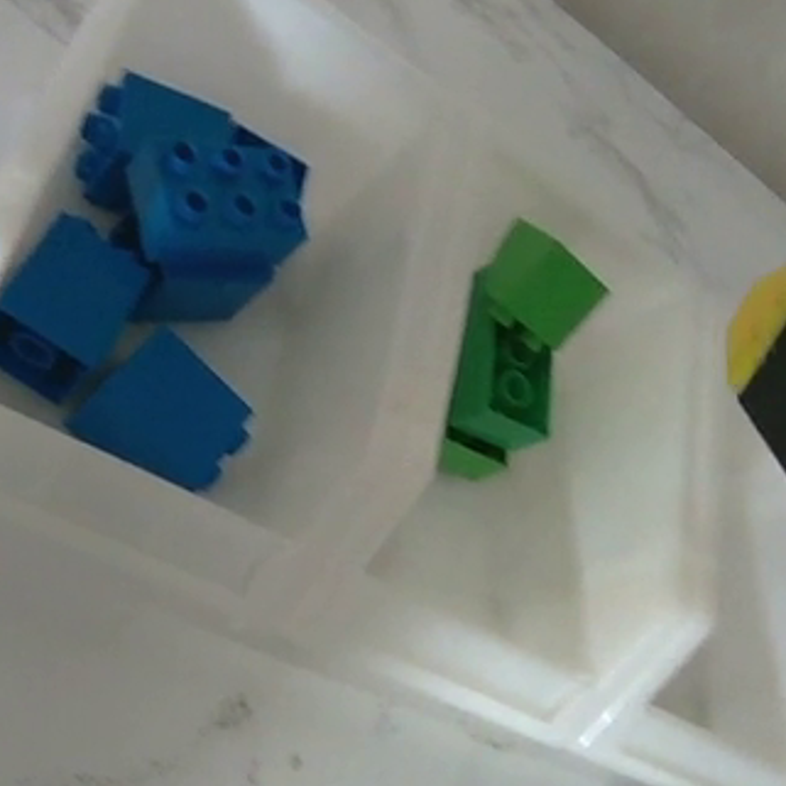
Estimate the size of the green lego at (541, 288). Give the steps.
Actual size ≈ 3.8 cm
Opposite edges: (498, 251), (580, 322)
Size in the image = sqrt((580 - 498)^2 + (322 - 251)^2) = 108 px
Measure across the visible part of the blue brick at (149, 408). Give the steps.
Actual size ≈ 4.2 cm
Opposite edges: (112, 372), (219, 475)
Size in the image = sqrt((219 - 112)^2 + (475 - 372)^2) = 149 px
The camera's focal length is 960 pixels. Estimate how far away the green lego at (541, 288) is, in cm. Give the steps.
Depth = focal length * actual size / size in the image = 960 * 3.8 / 108 = 33.8 cm
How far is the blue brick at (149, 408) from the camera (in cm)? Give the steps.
Depth = focal length * actual size / size in the image = 960 * 4.2 / 149 = 27.1 cm
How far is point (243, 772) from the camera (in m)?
0.293
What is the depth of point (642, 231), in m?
0.512
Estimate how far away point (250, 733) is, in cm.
29.8
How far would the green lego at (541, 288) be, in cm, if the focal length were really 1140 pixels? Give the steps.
Depth = focal length * actual size / size in the image = 1140 * 3.8 / 108 = 40.1 cm
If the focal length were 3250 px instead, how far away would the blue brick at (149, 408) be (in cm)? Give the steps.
Depth = focal length * actual size / size in the image = 3250 * 4.2 / 149 = 91.6 cm
